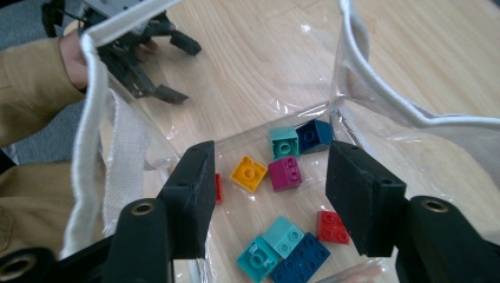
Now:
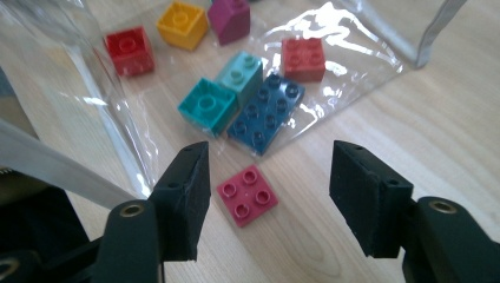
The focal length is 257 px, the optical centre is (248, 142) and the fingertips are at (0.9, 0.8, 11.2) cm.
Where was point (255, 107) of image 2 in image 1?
[292, 264]
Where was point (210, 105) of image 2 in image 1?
[259, 263]
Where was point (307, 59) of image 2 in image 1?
[337, 236]
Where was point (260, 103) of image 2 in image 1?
[296, 260]
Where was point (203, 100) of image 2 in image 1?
[254, 257]
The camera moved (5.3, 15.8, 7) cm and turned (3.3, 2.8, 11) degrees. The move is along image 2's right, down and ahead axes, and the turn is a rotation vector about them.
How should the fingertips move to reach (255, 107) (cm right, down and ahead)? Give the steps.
Same point in image 1: (292, 264)
Lens distortion: small
Without the rotation = (292, 264) rotated by (-3.3, -2.8, -11) degrees = (305, 272)
Shift in y = 272 - 107 = 165 px
Pixels from centre = 272 - 142 = 130 px
Depth = (focal length * move down - pixels from centre * move ahead) / shift = (257 * 15.8 - 130 * 7) / 165 = (4060.6 - 910) / 165 = 3150.6 / 165 = 19.1 cm
Right of the camera = (x - centre x) * depth / focal length = (255 - 248) * 19.1 / 257 = 0.5 cm
Down from the camera = (y - centre y) * depth / focal length = (107 - 142) * 19.1 / 257 = -2.6 cm
From the fingertips = (right, down, depth) - fingertips = (0.5, -2.6, 19.1) - (0.9, 0.8, 11.2) = (-0.4, -3.4, 7.9) cm
Is that point where the fingertips would close? no
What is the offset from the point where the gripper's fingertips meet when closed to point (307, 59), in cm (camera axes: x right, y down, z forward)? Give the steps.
Same point in image 1: (337, 236)
Lens distortion: small
Without the rotation = (337, 236) rotated by (-3.3, -2.8, -11) degrees = (343, 233)
Shift in y = 233 - 59 = 174 px
Pixels from centre = 233 - 142 = 91 px
Depth = (focal length * move down - pixels from centre * move ahead) / shift = (257 * 15.8 - 91 * 7) / 174 = (4060.6 - 637) / 174 = 3423.6 / 174 = 19.7 cm
Right of the camera = (x - centre x) * depth / focal length = (307 - 248) * 19.7 / 257 = 4.5 cm
Down from the camera = (y - centre y) * depth / focal length = (59 - 142) * 19.7 / 257 = -6.4 cm
From the fingertips = (right, down, depth) - fingertips = (4.5, -6.4, 19.7) - (0.9, 0.8, 11.2) = (3.6, -7.2, 8.5) cm
Is that point where the fingertips would close? no
